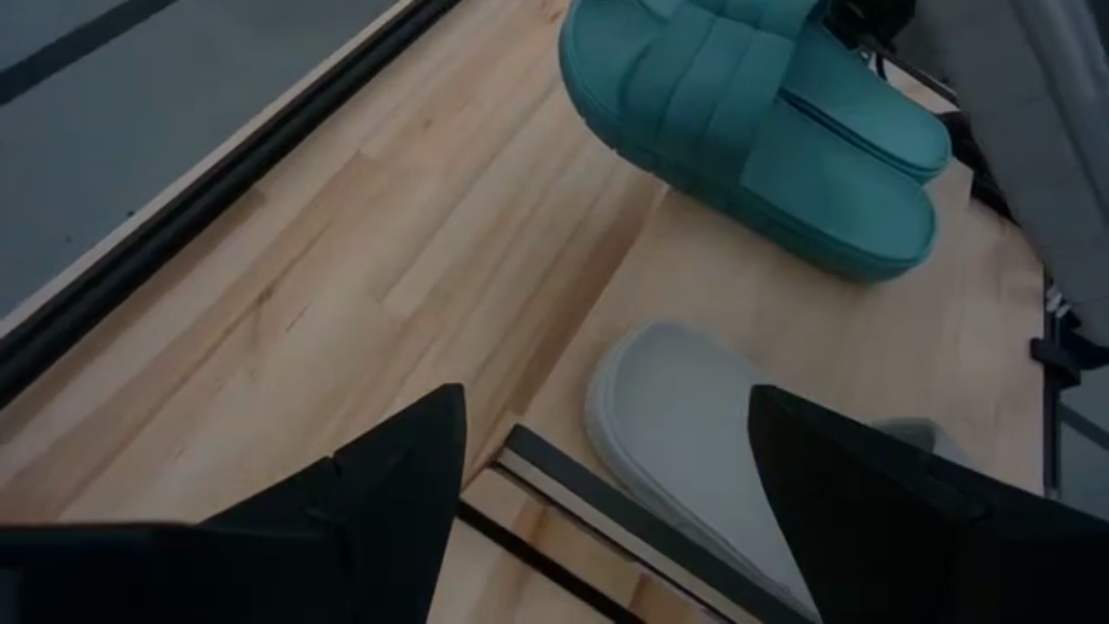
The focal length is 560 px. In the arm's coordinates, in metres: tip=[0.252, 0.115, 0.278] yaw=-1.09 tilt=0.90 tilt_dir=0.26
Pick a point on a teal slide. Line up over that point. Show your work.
Teal slide: pixel (718, 87)
Where the gripper would land: (454, 568)
Offset right in the picture: about 0.100 m
Offset up in the picture: about 0.223 m
Picture right, in the arm's axes = (cos(yaw), sin(yaw)) = (cos(-1.09), sin(-1.09)) = (0.462, -0.887)
Picture up, in the arm's axes = (-sin(yaw), cos(yaw)) = (0.887, 0.462)
Move = offset right * picture right + offset up * picture up = 0.100 * (0.462, -0.887) + 0.223 * (0.887, 0.462) = (0.244, 0.014) m
New position = tip + move = (0.252, 0.115) + (0.244, 0.014) = (0.496, 0.129) m
Length of the move = sqrt(0.244^2 + 0.014^2) = 0.244 m
Lined up before the move (within 0.02 m)? 0.244 >= 0.02, so no
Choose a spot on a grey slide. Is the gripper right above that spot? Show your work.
Grey slide: pixel (671, 383)
Where the gripper would land: (454, 568)
Offset right in the picture: about 0.072 m
Offset up in the picture: about 0.060 m
Picture right, in the arm's axes = (cos(yaw), sin(yaw)) = (cos(-1.09), sin(-1.09)) = (0.462, -0.887)
Picture up, in the arm's axes = (-sin(yaw), cos(yaw)) = (0.887, 0.462)
Move = offset right * picture right + offset up * picture up = 0.072 * (0.462, -0.887) + 0.060 * (0.887, 0.462) = (0.086, -0.036) m
New position = tip + move = (0.252, 0.115) + (0.086, -0.036) = (0.338, 0.079) m
Length of the move = sqrt(0.086^2 + (-0.036)^2) = 0.093 m
Lined up (within 0.02 m)? 0.093 >= 0.02, so no
